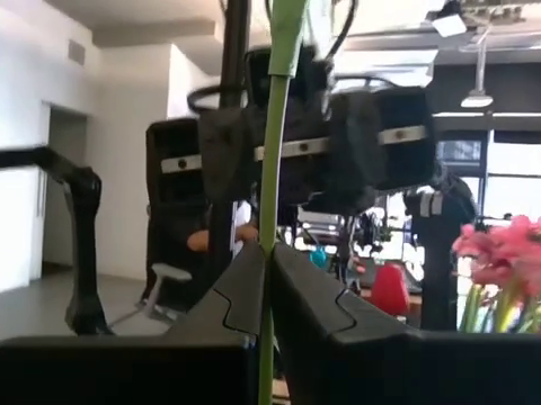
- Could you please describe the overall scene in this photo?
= A dark two-fingered gripper is in the foreground, with a thin green stem-like object running upright between its jaws. Behind it is bulky black equipment with cables in a bright indoor room with white walls and large windows. Pink flowers are on the right, and a red object that looks like a chair back is in the background.
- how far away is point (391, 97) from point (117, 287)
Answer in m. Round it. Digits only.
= 4.3
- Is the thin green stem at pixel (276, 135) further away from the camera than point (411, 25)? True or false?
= false
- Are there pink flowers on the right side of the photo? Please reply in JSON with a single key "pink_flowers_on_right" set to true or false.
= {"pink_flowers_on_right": true}
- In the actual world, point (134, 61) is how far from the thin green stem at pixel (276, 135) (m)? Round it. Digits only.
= 4.5
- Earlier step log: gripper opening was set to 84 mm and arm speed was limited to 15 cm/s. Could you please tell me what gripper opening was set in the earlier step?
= 84 mm
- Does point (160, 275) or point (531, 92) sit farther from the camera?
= point (531, 92)
